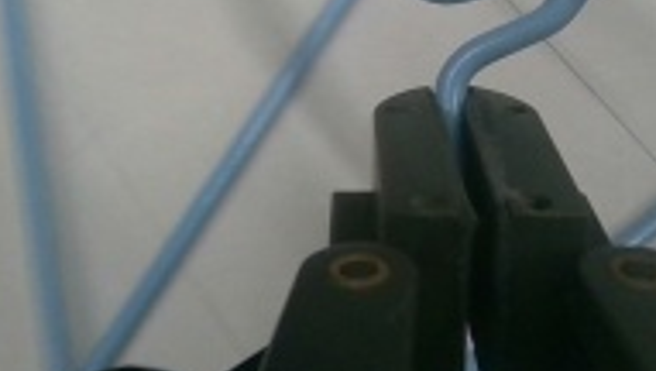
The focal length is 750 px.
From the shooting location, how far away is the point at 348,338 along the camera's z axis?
63mm

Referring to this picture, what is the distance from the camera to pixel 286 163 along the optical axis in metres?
0.159

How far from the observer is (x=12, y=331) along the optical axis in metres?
0.155

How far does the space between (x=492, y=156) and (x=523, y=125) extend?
0.037 ft

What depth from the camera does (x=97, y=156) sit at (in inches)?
6.40

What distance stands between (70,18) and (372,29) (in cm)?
6.8

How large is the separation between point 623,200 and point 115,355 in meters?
0.107

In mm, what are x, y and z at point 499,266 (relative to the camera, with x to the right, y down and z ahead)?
(18, 8, 76)

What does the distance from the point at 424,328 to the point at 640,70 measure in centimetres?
10.8

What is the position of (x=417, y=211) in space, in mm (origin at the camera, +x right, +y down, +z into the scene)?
(9, 3, 77)

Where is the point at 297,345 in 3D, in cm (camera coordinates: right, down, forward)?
(-0.2, 1.3, 6.2)

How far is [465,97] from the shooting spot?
110 millimetres

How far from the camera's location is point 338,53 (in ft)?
0.539

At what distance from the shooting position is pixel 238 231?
0.157 metres

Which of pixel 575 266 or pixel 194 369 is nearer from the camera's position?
pixel 575 266

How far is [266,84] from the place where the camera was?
16.4 cm

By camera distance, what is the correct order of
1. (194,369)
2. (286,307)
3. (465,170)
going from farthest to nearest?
(194,369) → (465,170) → (286,307)

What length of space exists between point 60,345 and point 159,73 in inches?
2.33

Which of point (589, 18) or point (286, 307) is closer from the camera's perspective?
point (286, 307)

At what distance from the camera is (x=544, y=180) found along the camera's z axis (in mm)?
81

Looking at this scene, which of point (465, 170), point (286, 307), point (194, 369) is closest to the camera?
point (286, 307)

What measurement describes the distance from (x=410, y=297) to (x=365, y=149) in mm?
93

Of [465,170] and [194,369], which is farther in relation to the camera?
[194,369]
